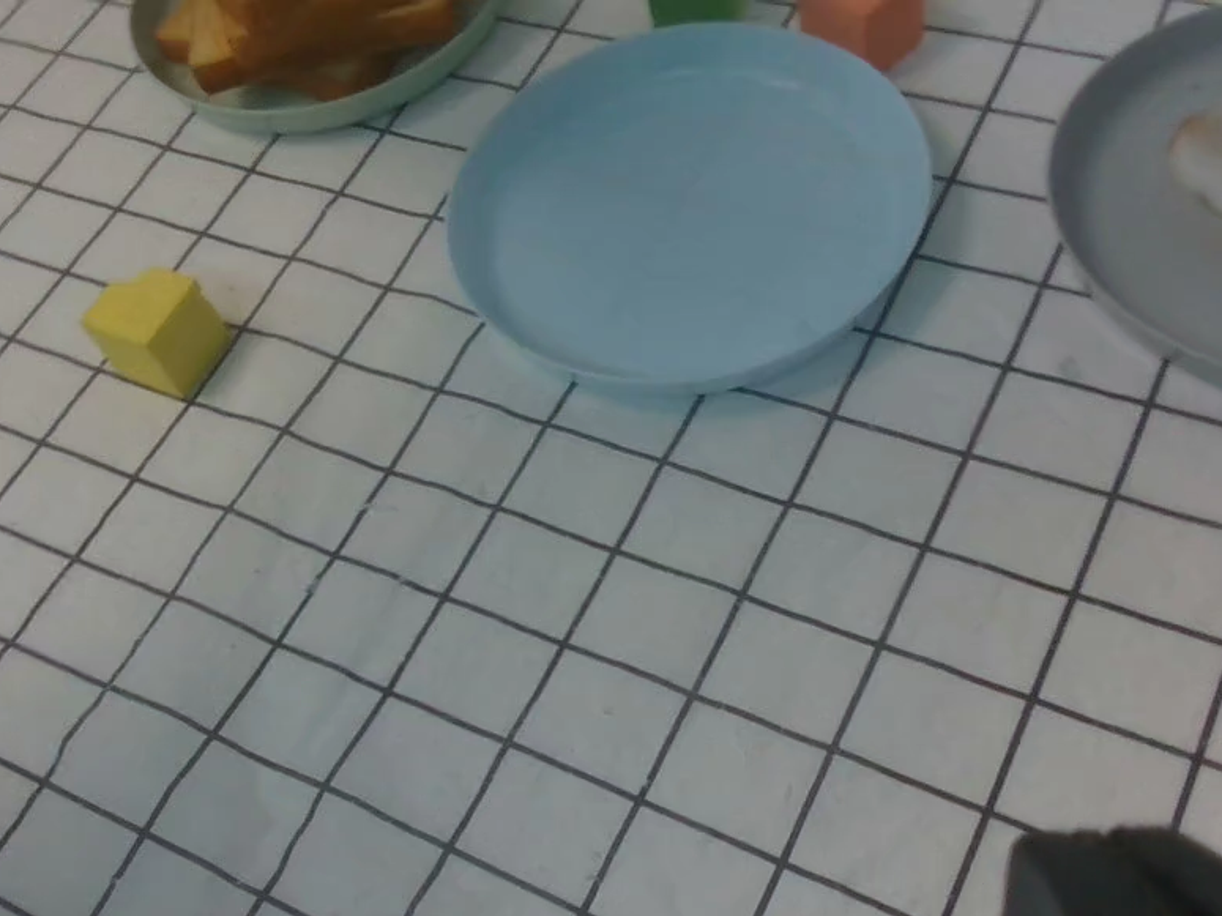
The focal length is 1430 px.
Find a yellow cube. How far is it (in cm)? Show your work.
Position in the image: (156, 328)
Endpoints: (106, 287), (211, 370)
Span in the image = sqrt((211 - 106)**2 + (370 - 287)**2) = 134 px
Real span ~ 5.1 cm
Depth = focal length * real span / span in the image = 1430 * 5.1 / 134 = 54.4 cm
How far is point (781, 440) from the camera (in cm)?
50.8
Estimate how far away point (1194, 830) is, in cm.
41.1
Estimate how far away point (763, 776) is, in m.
0.444
